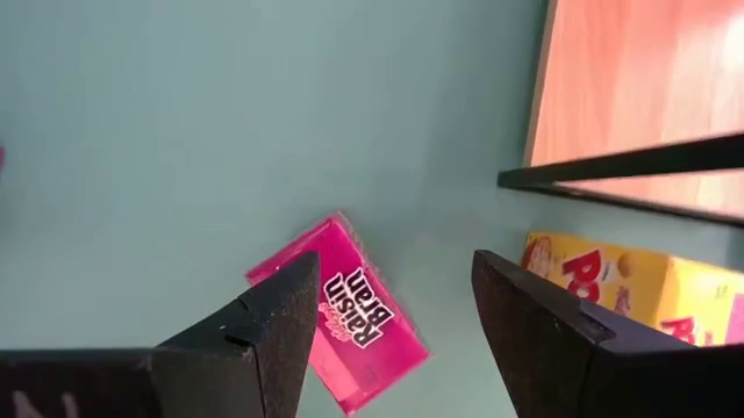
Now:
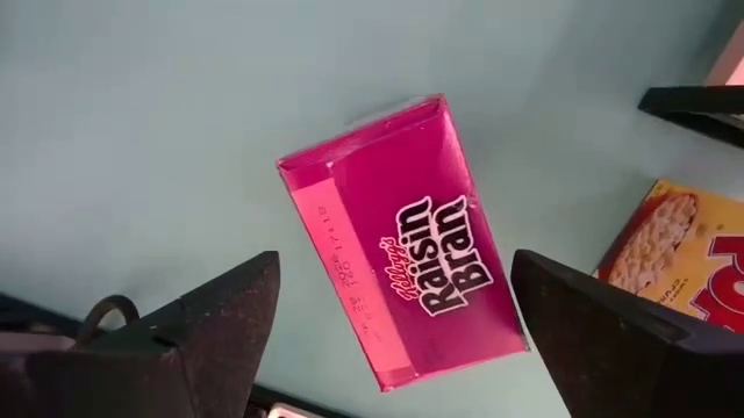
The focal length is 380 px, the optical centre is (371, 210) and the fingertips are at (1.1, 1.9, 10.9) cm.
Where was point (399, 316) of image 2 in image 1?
[342, 354]
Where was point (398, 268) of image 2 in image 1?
[333, 321]
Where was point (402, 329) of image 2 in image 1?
[347, 363]
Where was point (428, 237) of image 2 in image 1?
[346, 297]
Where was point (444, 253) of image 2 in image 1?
[358, 304]
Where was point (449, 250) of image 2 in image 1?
[360, 302]
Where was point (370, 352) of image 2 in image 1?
[331, 387]
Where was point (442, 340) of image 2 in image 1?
[374, 364]
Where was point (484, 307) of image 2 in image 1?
[393, 333]
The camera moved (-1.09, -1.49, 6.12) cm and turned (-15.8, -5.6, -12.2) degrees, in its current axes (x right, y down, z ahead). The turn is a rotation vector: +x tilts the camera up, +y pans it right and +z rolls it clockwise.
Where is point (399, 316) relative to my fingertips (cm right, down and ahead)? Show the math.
In image 1: (342, 354)
Lens distortion: small
Without the rotation = (342, 354) rotated by (15.8, 5.6, 12.2) degrees = (363, 238)
Parallax in y = 238 - 316 = -78 px
Pixels from centre = 238 - 210 = 28 px
Depth = (focal length * move down - pixels from centre * move ahead) / parallax = (380 * (-1.49) - 28 * 6.12) / (-78) = (-566.2 - 171.36) / (-78) = -737.56 / (-78) = 9.5 cm
Right of the camera = (x - centre x) * depth / focal length = (399 - 371) * 9.5 / 380 = 0.7 cm
Down from the camera = (y - centre y) * depth / focal length = (316 - 210) * 9.5 / 380 = 2.6 cm
Offset = (right, down, depth) - fingertips = (0.7, 2.6, 9.5) - (1.1, 1.9, 10.9) = (-0.4, 0.7, -1.4) cm
Between the fingers? yes
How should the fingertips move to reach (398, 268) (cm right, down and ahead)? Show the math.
In image 1: (333, 321)
Lens distortion: small
Without the rotation = (333, 321) rotated by (15.8, 5.6, 12.2) degrees = (360, 207)
Parallax in y = 207 - 268 = -61 px
Pixels from centre = 207 - 210 = -3 px
Depth = (focal length * move down - pixels from centre * move ahead) / parallax = (380 * (-1.49) - (-3) * 6.12) / (-61) = (-566.2 - (-18.36)) / (-61) = -547.84 / (-61) = 9.0 cm
Right of the camera = (x - centre x) * depth / focal length = (398 - 371) * 9.0 / 380 = 0.6 cm
Down from the camera = (y - centre y) * depth / focal length = (268 - 210) * 9.0 / 380 = 1.4 cm
Offset = (right, down, depth) - fingertips = (0.6, 1.4, 9.0) - (1.1, 1.9, 10.9) = (-0.5, -0.5, -1.9) cm
Between the fingers? maybe
